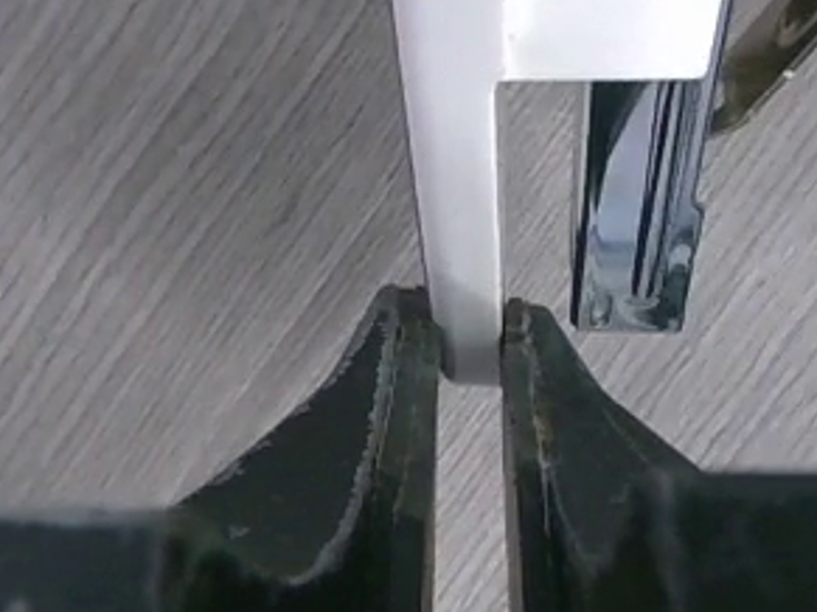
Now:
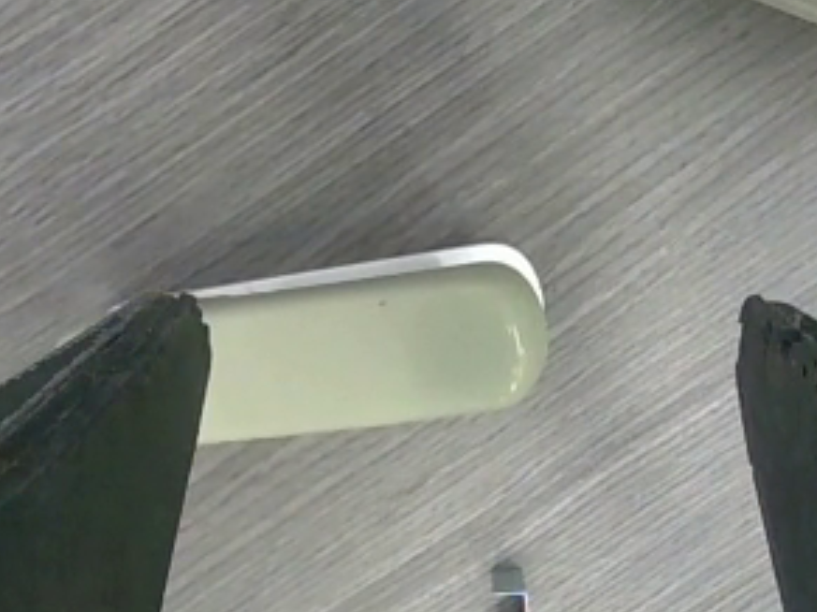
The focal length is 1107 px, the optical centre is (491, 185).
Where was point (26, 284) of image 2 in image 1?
out of view
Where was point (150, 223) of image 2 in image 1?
out of view
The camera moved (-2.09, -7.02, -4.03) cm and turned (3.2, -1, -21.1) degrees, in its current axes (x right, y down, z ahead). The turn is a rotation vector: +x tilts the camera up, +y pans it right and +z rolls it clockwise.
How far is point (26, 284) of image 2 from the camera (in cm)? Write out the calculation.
Same point in image 1: out of view, so can't triangulate
Depth by eye ≈ 26.3 cm
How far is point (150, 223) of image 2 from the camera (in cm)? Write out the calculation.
Same point in image 1: out of view, so can't triangulate
Depth by eye ≈ 26.3 cm
